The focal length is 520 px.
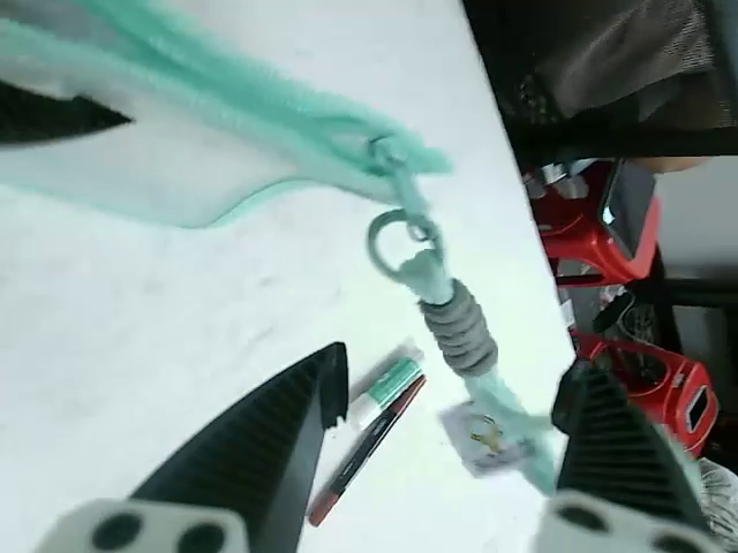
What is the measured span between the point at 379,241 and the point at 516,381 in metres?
0.202

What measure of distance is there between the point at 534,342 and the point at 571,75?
300mm

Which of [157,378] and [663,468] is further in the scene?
[157,378]

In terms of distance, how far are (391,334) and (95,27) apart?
27.2cm

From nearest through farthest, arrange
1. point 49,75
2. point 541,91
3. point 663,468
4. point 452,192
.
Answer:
point 663,468 < point 49,75 < point 452,192 < point 541,91

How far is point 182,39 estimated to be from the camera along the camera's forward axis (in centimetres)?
30.3

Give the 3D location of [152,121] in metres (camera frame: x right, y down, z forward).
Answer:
(-0.131, -0.089, 0.300)

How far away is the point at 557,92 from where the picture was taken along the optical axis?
58.9 centimetres

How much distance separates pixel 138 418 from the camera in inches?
11.85

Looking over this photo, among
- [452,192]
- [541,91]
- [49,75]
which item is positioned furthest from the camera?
[541,91]

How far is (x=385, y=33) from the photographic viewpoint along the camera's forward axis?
40.1 cm

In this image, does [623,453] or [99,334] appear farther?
[99,334]

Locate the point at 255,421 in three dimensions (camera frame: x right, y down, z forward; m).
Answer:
(-0.025, 0.029, 0.103)

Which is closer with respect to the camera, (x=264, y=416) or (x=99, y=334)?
(x=264, y=416)

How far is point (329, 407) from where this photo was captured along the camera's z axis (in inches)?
4.77

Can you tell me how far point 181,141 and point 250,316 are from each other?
4.54 inches

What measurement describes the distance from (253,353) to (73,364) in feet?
0.331

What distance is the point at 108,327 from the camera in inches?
11.48

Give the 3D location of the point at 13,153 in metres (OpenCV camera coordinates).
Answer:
(-0.187, -0.063, 0.264)

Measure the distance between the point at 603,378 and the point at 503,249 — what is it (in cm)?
37.3

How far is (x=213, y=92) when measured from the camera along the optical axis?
0.308 metres

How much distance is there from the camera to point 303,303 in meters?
0.360

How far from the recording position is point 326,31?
372 mm
